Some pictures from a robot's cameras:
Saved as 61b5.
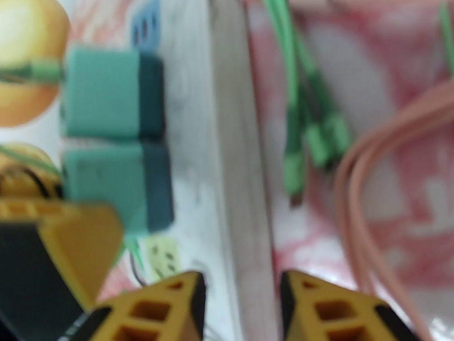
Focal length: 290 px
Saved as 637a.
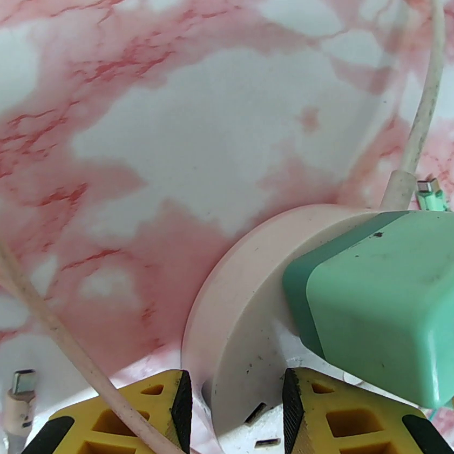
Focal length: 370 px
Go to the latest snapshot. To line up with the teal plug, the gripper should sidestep right.
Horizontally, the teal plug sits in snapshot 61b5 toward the left.
